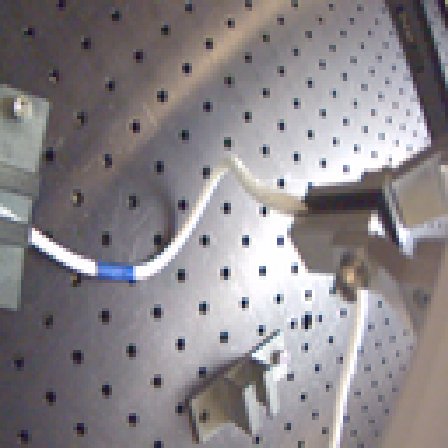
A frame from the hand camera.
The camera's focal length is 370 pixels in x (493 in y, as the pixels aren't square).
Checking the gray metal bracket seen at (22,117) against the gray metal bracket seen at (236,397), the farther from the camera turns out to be the gray metal bracket seen at (236,397).
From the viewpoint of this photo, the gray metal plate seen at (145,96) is 22.1 cm away.
